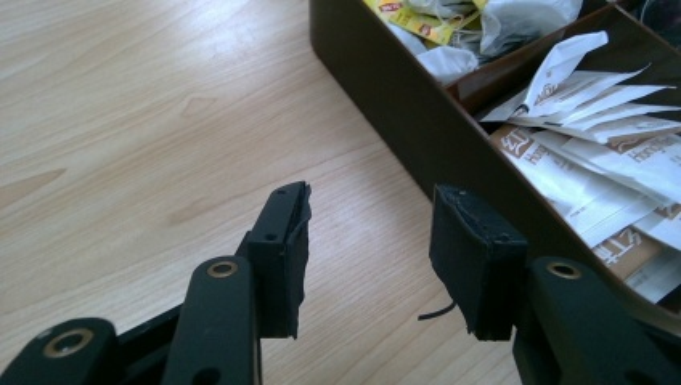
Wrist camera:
Which is the more distant of the point at [214, 154] and the point at [649, 177]? -> point at [214, 154]
farther from camera: the point at [334, 180] or the point at [304, 352]? -> point at [334, 180]
Work out whether the point at [20, 114] or the point at [323, 331] is the more distant one. -> point at [20, 114]
I'd like the distance from the camera to the point at [100, 230]. Use inches. A rough figure will do. Digits only. -> 7
In three-dimensional space, how far apart are the point at [20, 114] and the point at [649, 177] in inches? A rough figure will do. Digits only. -> 12
Measure the point at [334, 180] to the point at [100, 230], straight line. Use inches. A rough figure will do. Digits only. -> 5
